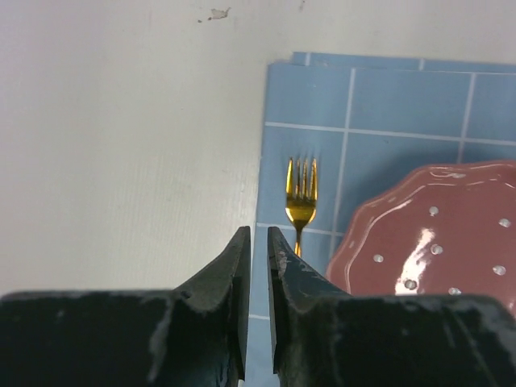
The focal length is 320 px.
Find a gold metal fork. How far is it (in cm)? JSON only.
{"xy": [301, 197], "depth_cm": 25.2}
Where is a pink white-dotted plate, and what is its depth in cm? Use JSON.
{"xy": [438, 234], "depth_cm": 22.8}
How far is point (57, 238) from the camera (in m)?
0.309
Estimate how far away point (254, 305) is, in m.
0.271
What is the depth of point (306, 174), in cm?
25.0
